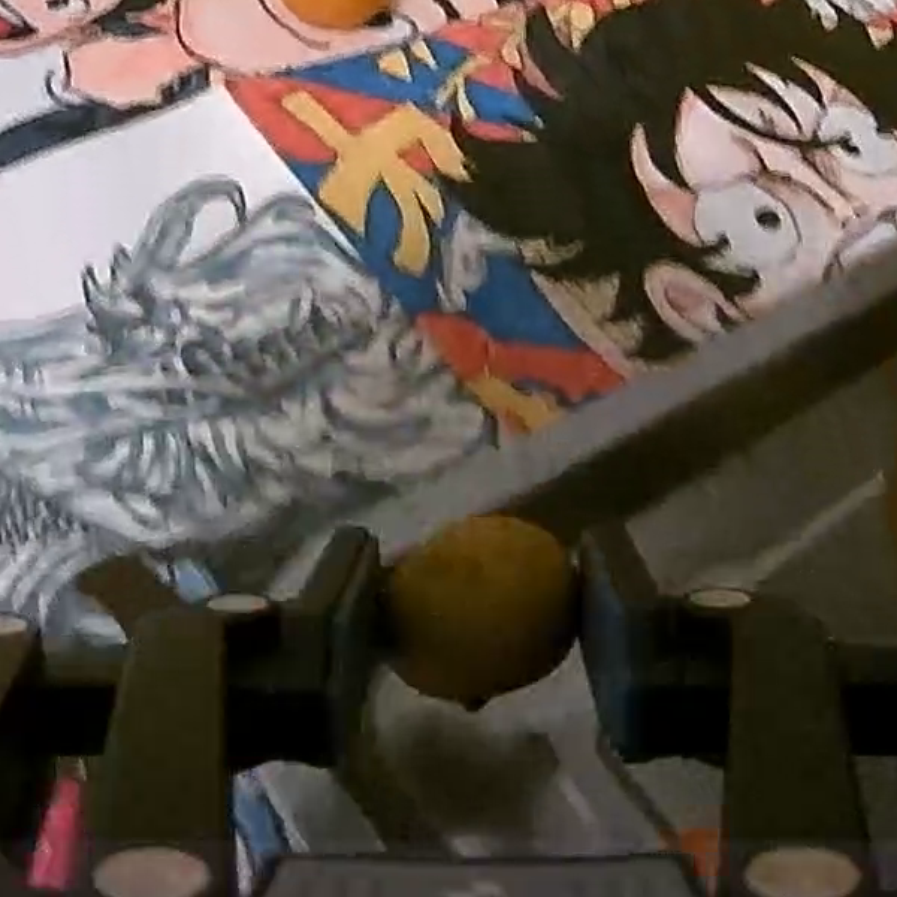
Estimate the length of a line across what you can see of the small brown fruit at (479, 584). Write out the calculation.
Physical size ≈ 2.6 cm
Edges: (472, 518), (492, 701)
Size in the image = √((492 − 472)² + (701 − 518)²) = 184 px
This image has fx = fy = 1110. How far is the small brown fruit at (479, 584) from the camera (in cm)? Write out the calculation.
Distance from the camera = focal length × physical size ÷ size in the image = 1110 × 2.6 ÷ 184 = 15.7 cm
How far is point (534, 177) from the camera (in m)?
0.281
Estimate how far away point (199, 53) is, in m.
0.299
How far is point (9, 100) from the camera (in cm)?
27.5
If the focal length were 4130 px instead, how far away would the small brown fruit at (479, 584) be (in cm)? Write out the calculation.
Distance from the camera = focal length × physical size ÷ size in the image = 4130 × 2.6 ÷ 184 = 58.4 cm
